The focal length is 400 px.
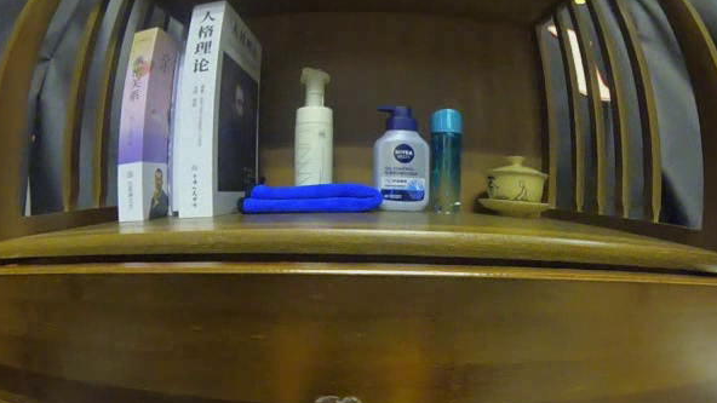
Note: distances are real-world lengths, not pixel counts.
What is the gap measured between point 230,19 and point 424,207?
32.5 centimetres

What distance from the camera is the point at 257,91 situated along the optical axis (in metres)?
0.491

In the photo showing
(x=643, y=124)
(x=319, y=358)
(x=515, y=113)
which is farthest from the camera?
(x=515, y=113)

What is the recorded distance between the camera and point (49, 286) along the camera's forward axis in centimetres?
13.9

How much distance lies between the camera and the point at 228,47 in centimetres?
37.2

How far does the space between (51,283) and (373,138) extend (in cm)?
46.4

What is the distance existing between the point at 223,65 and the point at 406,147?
0.217 metres

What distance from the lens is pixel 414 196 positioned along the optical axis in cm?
44.1

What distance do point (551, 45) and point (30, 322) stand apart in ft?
2.251

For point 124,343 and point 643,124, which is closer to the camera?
point 124,343

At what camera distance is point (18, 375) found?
139 millimetres

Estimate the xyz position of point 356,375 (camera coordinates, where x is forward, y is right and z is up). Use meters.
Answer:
(0.133, 0.000, -0.073)

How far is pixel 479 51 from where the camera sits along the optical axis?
1.825 ft

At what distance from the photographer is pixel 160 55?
1.157 feet

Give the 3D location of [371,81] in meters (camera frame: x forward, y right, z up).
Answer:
(0.556, 0.019, 0.203)

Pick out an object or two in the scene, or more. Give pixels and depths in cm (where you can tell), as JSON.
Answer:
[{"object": "folded blue cloth", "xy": [311, 199], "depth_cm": 38.3}, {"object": "white pump bottle", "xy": [314, 131], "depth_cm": 44.4}, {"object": "wooden countertop", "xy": [363, 237]}, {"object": "lidded cup", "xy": [516, 184], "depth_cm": 44.6}, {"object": "small pump bottle", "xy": [400, 163], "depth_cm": 43.8}, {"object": "teal bottle", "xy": [446, 156], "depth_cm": 45.5}]

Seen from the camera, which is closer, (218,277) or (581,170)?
(218,277)

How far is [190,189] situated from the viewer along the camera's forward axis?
1.113 ft
